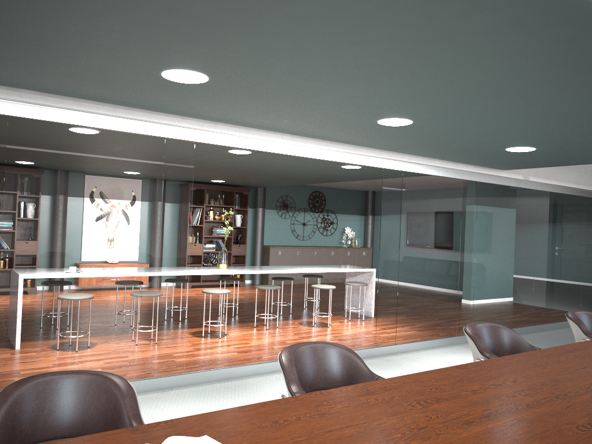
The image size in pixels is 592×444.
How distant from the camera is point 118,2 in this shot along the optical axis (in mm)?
1832

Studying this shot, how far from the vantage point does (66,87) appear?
121 inches

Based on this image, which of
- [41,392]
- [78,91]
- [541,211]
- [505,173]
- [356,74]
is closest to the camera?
[41,392]

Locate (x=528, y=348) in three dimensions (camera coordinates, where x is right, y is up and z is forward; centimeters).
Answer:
(128, -70, 283)

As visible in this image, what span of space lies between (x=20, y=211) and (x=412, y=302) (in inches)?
149

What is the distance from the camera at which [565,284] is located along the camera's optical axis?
719cm

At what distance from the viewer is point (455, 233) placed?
5.79 meters

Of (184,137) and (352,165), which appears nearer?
(184,137)

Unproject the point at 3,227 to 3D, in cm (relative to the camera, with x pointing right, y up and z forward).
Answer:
(-184, -3, 322)

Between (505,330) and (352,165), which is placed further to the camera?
(352,165)

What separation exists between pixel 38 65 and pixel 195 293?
6.76 meters

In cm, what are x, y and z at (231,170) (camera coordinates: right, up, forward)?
(-93, 75, 743)

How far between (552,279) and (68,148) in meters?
6.29

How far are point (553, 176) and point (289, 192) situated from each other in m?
5.94

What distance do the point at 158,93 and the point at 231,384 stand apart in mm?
2265

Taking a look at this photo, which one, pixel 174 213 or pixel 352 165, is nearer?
pixel 174 213

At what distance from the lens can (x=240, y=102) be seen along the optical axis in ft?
10.7

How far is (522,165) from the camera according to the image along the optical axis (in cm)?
561

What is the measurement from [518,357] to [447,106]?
5.09 feet

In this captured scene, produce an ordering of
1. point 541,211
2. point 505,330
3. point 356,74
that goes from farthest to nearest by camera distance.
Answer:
point 541,211
point 505,330
point 356,74

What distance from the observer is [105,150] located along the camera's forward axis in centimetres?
357

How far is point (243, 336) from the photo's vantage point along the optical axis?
577 centimetres

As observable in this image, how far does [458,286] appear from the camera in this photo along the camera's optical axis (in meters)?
5.84
